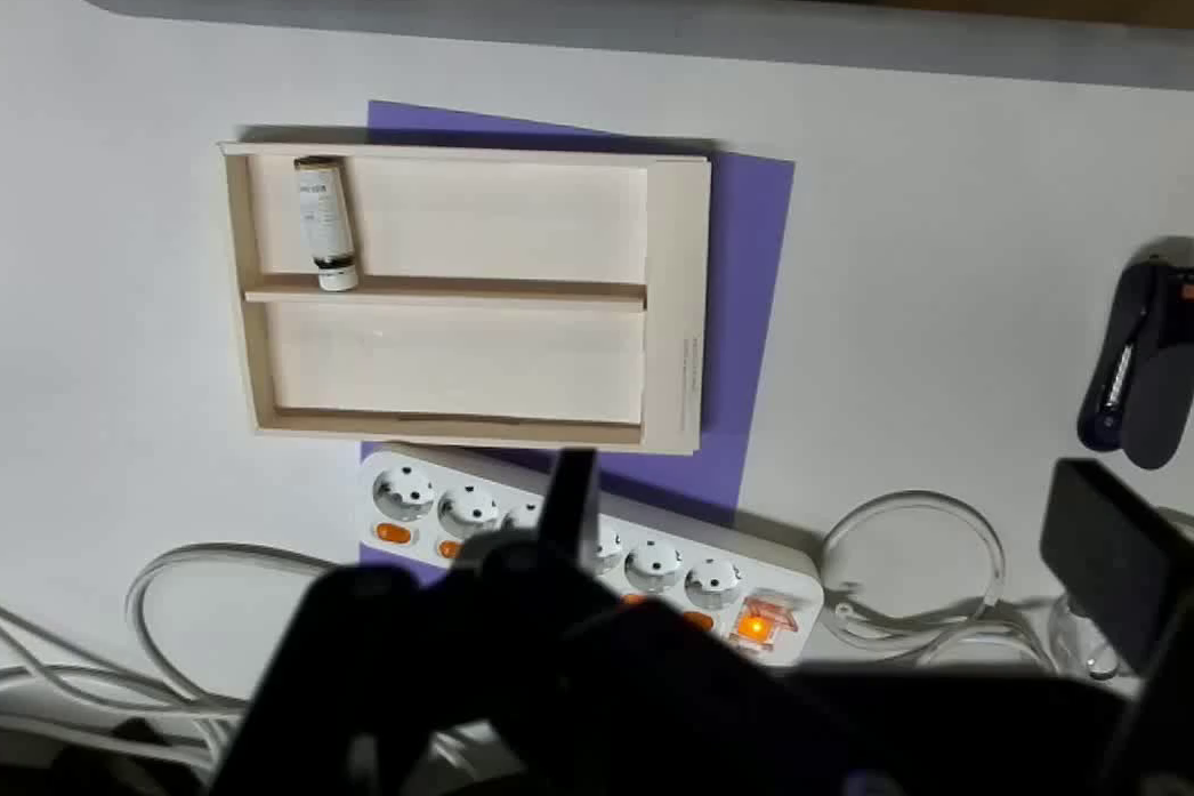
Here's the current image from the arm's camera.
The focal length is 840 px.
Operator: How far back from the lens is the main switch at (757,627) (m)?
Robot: 0.569 metres
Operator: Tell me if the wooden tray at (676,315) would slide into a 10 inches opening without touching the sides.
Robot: yes
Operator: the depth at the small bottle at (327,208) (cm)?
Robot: 49.8 centimetres
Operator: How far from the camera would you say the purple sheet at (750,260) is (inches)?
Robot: 20.8 inches
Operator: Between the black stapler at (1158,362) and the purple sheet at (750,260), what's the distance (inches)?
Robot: 10.1 inches
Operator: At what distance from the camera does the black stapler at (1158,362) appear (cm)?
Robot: 51.3 centimetres
